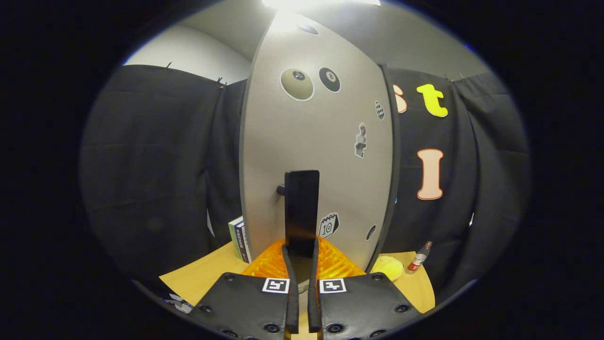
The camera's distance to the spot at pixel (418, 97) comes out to 23.4 inches.
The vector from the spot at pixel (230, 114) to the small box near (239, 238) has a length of 32.4 inches.
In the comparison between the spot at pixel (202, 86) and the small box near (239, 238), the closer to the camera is the small box near (239, 238).
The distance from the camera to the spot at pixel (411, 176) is 26.2 inches.
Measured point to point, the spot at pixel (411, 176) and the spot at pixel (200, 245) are 55.6 inches apart.
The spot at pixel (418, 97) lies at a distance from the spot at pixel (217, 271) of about 58.2 inches.
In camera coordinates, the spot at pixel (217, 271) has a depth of 19.3 inches.
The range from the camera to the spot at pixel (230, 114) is 32.5 inches.
